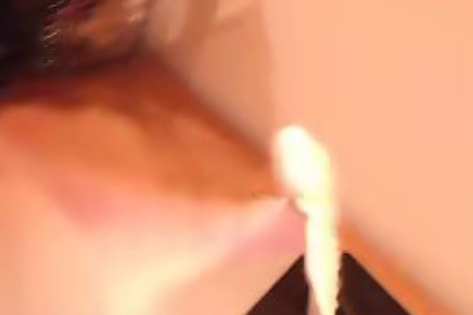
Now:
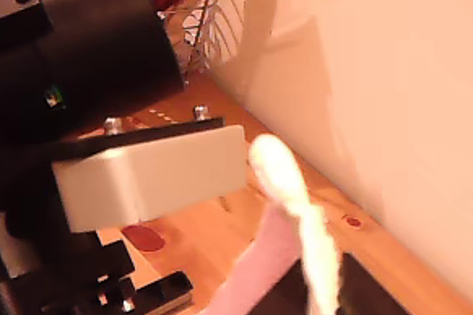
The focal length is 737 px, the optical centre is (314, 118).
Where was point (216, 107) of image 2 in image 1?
[160, 86]
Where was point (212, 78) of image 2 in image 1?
[156, 57]
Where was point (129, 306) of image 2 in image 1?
moved
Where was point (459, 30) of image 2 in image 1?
[400, 13]
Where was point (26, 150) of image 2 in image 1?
moved
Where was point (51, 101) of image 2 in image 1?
moved
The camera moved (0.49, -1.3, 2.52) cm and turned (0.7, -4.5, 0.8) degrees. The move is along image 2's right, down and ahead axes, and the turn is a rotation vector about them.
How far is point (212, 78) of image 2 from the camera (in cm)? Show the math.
Same point in image 1: (156, 57)
Lens distortion: small
Without the rotation = (156, 57) rotated by (-0.7, 4.5, -0.8) degrees = (215, 69)
Parallax in y = 69 - 78 = -9 px, too small to triangulate
Depth by eye ≈ 89.6 cm
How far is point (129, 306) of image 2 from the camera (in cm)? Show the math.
Same point in image 1: it moved, so can't triangulate
Depth by eye ≈ 26.8 cm
